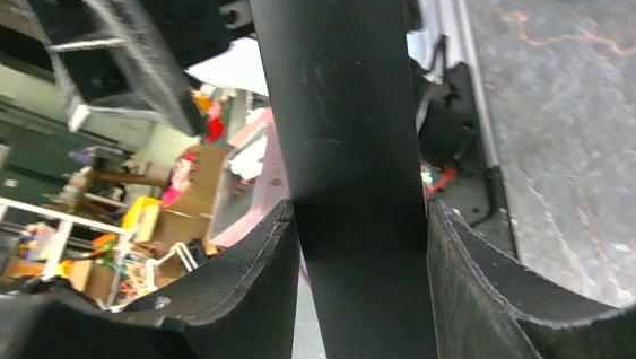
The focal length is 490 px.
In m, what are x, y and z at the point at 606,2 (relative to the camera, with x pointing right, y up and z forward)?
(0.256, 0.157, 0.400)

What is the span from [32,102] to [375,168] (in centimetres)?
536.5

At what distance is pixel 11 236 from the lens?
3280 mm

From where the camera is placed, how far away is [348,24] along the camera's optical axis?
4.78 inches

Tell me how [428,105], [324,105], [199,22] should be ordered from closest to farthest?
[324,105]
[199,22]
[428,105]

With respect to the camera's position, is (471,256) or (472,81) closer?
(471,256)

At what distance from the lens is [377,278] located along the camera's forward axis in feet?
0.489

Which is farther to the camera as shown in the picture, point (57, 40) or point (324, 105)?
point (57, 40)

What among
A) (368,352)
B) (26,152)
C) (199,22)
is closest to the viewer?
(368,352)

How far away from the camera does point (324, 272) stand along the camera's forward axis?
14.8 cm

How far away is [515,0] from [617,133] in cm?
21.9

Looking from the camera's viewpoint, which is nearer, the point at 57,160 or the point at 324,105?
the point at 324,105

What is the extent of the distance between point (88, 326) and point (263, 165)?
77.2cm

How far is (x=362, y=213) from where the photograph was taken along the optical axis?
0.141m

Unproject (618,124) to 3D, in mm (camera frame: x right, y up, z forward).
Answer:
(236, 42, 357)

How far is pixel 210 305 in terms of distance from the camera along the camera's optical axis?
7.5 centimetres

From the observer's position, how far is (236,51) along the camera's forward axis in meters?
0.493

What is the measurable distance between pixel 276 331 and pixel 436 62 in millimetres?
537

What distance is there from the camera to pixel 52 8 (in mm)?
162

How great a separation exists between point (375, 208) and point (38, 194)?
500.0 cm

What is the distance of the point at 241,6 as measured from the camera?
20.0cm

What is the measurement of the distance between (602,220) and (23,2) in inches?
14.50

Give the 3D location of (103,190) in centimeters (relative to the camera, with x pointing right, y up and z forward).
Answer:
(-187.6, -8.7, 452.6)
